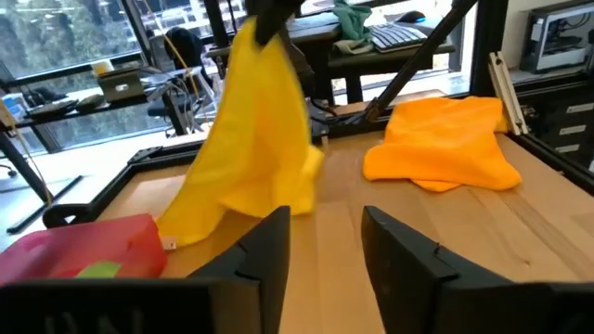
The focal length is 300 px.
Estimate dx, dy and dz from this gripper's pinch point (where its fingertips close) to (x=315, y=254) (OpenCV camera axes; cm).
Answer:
(0.8, 8.1, 24.6)

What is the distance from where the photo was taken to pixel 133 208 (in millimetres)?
530

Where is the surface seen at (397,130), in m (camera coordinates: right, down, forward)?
(0.175, -0.071, 0.535)

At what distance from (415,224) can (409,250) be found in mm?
320

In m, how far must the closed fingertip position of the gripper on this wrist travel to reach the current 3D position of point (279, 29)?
0.211

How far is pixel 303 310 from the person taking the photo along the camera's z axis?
0.296m

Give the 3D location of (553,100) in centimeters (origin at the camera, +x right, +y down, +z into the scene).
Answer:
(47.9, -13.1, 56.1)

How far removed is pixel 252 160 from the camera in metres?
0.333

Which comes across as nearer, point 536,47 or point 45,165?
point 536,47

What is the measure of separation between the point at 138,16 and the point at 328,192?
3355 mm

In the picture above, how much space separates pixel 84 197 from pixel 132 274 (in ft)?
8.850

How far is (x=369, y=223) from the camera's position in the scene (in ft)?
0.304

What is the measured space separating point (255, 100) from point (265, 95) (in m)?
0.011

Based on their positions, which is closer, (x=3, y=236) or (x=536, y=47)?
(x=3, y=236)

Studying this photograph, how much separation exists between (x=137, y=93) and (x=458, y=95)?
5.549 ft

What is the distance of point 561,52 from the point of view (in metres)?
2.598

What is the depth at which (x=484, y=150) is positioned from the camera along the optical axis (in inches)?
15.97

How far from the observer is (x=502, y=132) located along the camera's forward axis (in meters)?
0.506

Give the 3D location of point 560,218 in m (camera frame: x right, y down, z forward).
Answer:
(0.291, 0.054, 0.332)

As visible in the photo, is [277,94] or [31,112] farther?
[31,112]

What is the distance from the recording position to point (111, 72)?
5.592 ft

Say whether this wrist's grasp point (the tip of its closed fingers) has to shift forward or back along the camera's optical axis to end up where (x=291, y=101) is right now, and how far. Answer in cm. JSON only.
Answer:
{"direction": "forward", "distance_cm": 18.6}

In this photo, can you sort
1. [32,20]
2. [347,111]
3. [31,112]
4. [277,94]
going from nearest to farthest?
[277,94], [347,111], [31,112], [32,20]

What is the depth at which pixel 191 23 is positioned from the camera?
295.7 cm

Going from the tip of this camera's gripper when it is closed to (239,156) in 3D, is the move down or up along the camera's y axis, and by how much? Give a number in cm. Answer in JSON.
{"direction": "up", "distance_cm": 3.4}

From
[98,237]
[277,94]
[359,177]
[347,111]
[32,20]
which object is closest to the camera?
[277,94]

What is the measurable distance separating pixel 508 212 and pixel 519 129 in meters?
0.217
